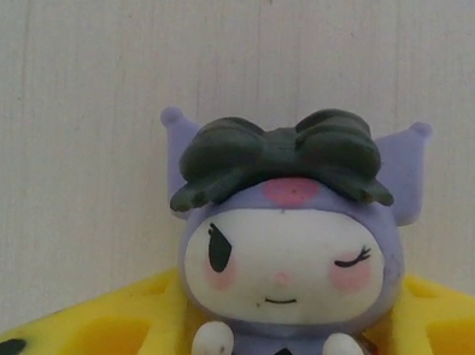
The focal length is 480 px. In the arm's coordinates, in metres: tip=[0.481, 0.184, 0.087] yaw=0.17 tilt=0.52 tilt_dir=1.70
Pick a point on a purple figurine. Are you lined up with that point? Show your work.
Purple figurine: pixel (288, 240)
Where the gripper would land: (288, 293)
Gap right in the picture ≈ 0.000 m
Gap up in the picture ≈ 0.015 m
Picture right, in the arm's axes = (cos(yaw), sin(yaw)) = (cos(0.17), sin(0.17)) = (0.986, 0.169)
Picture up, in the arm's axes = (-sin(yaw), cos(yaw)) = (-0.169, 0.986)
Move = gap right × picture right + gap up × picture up = 0.000 × (0.986, 0.169) + 0.015 × (-0.169, 0.986) = (-0.003, 0.015) m
Target = tip + move = (0.481, 0.184) + (-0.003, 0.015) = (0.478, 0.199) m
Length of the move = √((-0.003)² + 0.015²) = 0.015 m
Lined up (within 0.02 m)? 0.015 < 0.02, so yes
